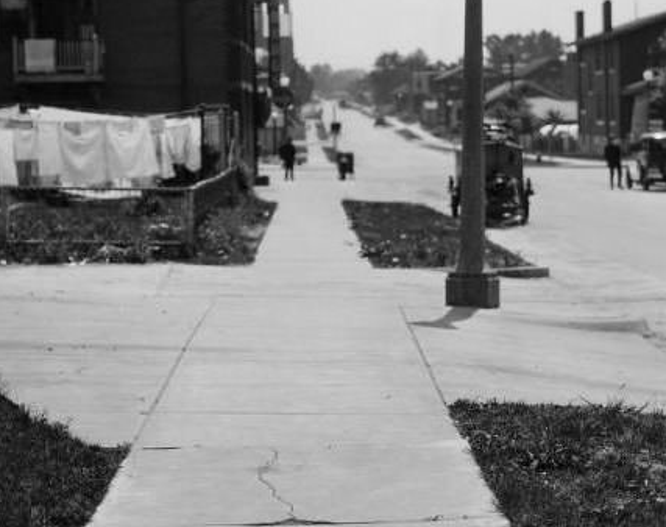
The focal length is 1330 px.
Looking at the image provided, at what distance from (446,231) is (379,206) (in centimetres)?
749

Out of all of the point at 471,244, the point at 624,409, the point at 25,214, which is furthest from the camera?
the point at 25,214

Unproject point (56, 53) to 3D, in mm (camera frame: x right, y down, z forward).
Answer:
(-10013, -7599, 47874)

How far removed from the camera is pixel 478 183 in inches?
596

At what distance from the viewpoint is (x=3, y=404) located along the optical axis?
852 cm

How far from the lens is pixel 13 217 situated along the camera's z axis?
2317 centimetres

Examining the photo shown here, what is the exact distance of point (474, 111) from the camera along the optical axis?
1513cm

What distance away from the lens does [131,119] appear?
29.4 meters

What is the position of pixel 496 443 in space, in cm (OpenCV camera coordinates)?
(101, 111, 839)

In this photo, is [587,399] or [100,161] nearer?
[587,399]

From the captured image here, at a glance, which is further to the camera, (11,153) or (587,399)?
(11,153)

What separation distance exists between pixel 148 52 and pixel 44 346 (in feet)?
125

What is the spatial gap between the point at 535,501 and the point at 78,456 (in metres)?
2.66

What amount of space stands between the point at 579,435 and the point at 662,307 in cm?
856

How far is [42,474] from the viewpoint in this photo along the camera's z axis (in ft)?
24.0

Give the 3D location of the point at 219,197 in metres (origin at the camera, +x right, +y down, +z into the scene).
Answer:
(-2.44, -1.42, 28.54)

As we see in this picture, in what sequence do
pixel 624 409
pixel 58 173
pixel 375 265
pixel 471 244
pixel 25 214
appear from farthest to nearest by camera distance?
pixel 58 173 > pixel 25 214 > pixel 375 265 > pixel 471 244 > pixel 624 409

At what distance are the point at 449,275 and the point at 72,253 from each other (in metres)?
6.45

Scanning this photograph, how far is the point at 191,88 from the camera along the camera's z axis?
4857 cm

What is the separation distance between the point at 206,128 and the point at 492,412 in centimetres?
2774

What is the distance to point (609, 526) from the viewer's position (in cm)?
667

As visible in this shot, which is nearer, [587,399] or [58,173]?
[587,399]

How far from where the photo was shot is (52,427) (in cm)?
839
